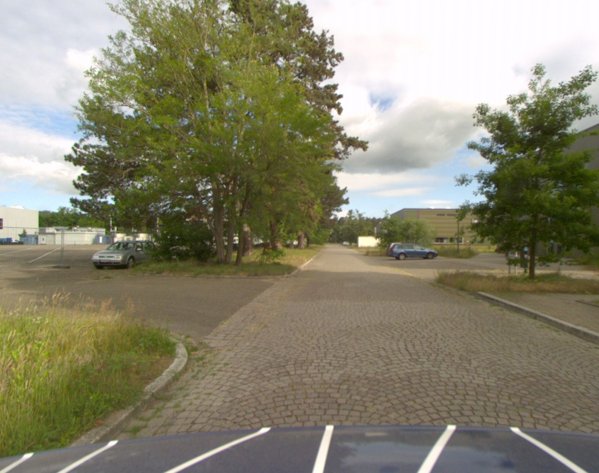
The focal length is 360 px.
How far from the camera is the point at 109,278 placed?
15.4 m

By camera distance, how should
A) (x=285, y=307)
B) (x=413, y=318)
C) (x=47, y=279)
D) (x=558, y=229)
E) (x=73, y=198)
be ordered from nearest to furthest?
(x=413, y=318)
(x=285, y=307)
(x=558, y=229)
(x=47, y=279)
(x=73, y=198)

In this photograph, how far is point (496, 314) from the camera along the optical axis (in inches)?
322

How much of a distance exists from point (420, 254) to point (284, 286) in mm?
21828

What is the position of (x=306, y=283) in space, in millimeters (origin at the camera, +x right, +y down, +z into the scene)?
(346, 1896, 14446)

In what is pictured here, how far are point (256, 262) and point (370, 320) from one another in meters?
16.0

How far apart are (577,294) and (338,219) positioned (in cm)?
5241

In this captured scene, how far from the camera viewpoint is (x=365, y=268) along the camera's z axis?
2152 cm

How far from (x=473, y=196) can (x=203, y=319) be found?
1050 cm

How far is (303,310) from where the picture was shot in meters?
8.61

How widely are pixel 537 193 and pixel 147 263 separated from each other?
16.9m

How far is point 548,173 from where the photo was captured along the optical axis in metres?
10.1

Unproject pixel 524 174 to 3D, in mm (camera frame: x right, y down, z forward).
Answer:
(6865, -1870, 10424)

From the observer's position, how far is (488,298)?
31.5 feet

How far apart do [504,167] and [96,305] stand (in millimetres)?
14074

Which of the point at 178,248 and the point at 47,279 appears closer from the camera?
the point at 47,279

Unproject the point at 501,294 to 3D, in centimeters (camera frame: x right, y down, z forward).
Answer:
(596, 171, 1002)

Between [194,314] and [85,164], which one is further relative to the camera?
[85,164]

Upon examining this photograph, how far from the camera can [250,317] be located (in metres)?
8.31

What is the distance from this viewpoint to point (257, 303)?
1004 cm

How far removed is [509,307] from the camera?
8343mm

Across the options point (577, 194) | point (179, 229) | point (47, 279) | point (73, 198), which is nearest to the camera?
point (577, 194)

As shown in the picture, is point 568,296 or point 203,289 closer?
point 568,296
